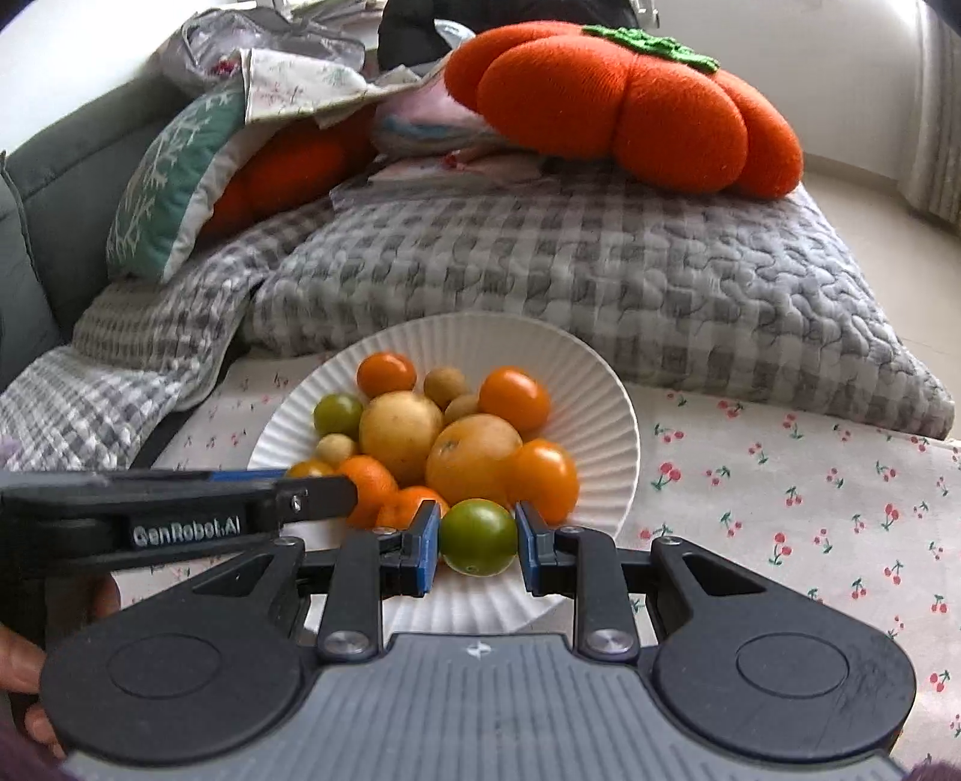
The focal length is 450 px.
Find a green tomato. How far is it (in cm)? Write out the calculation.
Location: (478, 532)
Edge pixels: (477, 499), (477, 575)
Size in the image = 575 − 499 = 76 px
True size ≈ 2.3 cm
Depth = focal length × true size ÷ size in the image = 450 × 2.3 ÷ 76 = 13.6 cm
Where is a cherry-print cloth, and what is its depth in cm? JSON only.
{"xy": [848, 513], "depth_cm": 18.1}
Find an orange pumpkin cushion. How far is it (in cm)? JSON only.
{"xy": [562, 91], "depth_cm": 26.9}
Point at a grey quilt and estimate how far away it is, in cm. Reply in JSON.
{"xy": [722, 294], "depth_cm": 24.1}
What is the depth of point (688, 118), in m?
0.25
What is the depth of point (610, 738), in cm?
3.8
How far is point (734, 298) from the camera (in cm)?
23.9
